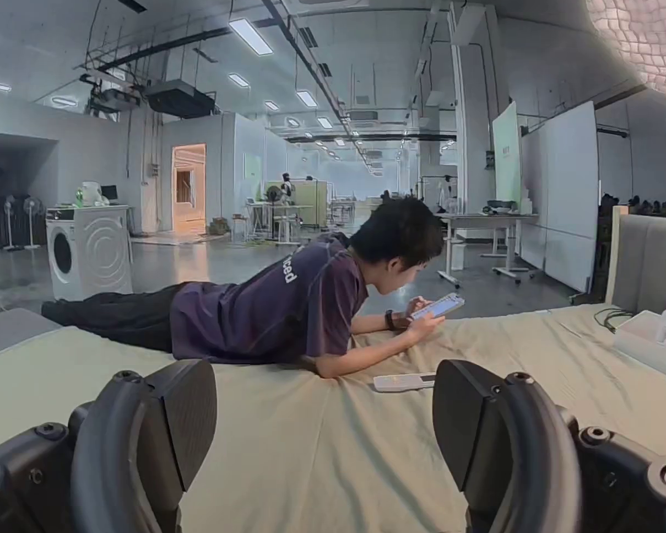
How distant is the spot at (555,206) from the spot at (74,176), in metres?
8.21

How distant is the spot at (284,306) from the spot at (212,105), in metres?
7.37

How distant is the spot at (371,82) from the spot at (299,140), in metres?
2.25

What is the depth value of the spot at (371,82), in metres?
6.52

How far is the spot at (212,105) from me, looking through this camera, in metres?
6.36

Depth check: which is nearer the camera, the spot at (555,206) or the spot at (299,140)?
spot at (555,206)

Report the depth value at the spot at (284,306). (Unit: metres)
0.70

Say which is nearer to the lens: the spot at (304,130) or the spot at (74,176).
spot at (74,176)

